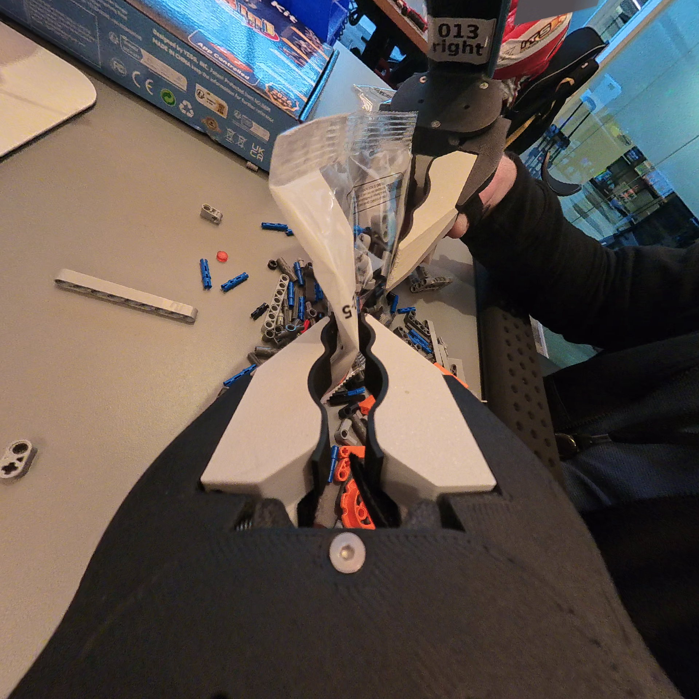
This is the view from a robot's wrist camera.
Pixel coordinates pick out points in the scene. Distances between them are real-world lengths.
Straight-line distance, the spot at pixel (72, 263) to the spot at pixel (43, 105)? No need to be exact. Spell it out. five inches
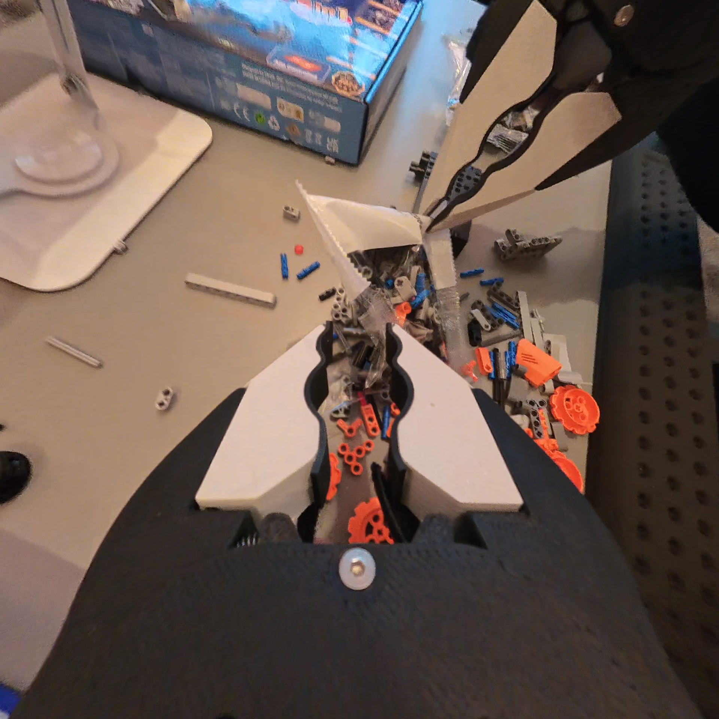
Straight-line distance, the spot at pixel (655, 230) to the spot at pixel (693, 16)? No need to be exact. Spell it out. twelve inches
